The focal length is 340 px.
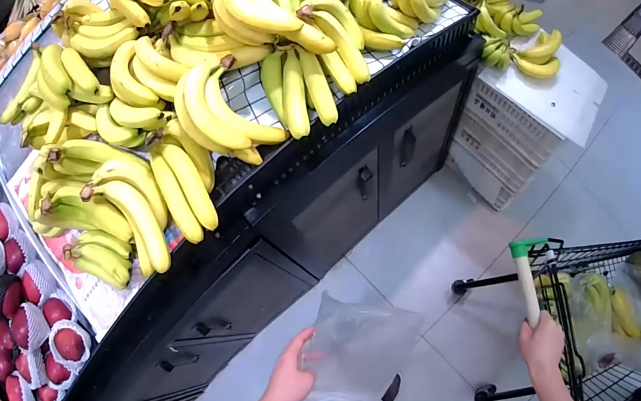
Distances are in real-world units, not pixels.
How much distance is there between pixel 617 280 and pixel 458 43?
3.028 feet

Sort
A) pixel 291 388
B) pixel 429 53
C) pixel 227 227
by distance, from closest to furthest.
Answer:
pixel 291 388 < pixel 227 227 < pixel 429 53

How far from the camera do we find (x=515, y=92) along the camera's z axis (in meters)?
0.903

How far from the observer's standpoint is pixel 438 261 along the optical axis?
1.483 metres

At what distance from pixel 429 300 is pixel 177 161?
1.192m

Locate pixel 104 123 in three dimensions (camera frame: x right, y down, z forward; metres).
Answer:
(-0.466, -0.181, 0.614)

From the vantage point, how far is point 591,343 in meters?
0.732

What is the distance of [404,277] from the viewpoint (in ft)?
4.845

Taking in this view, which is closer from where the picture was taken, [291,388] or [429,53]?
[291,388]

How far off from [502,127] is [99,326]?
1360mm

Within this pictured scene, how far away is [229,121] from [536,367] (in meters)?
0.673

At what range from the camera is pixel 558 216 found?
1.546 m

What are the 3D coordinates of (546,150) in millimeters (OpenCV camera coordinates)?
(733, -194, 944)

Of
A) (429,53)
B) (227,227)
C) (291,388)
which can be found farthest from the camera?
(429,53)

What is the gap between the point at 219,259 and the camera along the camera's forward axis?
0.713 metres

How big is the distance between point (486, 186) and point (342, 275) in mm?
782

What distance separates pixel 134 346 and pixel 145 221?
1.144 ft

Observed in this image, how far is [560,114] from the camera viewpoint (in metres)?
0.864

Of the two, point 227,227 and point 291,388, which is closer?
point 291,388

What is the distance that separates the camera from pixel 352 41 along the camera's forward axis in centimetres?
65.3

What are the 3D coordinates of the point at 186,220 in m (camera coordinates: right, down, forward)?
(-0.238, 0.029, 0.574)

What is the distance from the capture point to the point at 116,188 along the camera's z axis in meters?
0.565
